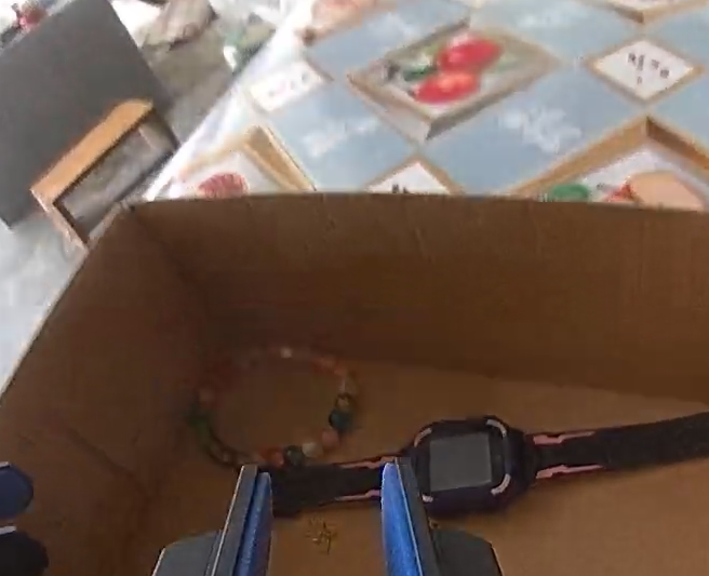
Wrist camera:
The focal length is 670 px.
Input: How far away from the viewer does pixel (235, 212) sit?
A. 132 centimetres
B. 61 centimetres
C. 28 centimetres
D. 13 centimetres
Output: C. 28 centimetres
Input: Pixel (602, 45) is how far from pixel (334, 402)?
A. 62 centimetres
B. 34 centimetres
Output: B. 34 centimetres
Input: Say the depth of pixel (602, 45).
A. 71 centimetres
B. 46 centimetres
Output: B. 46 centimetres
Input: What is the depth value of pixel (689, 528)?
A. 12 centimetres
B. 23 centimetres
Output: B. 23 centimetres
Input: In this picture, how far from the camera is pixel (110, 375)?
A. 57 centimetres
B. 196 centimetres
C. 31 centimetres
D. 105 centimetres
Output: C. 31 centimetres
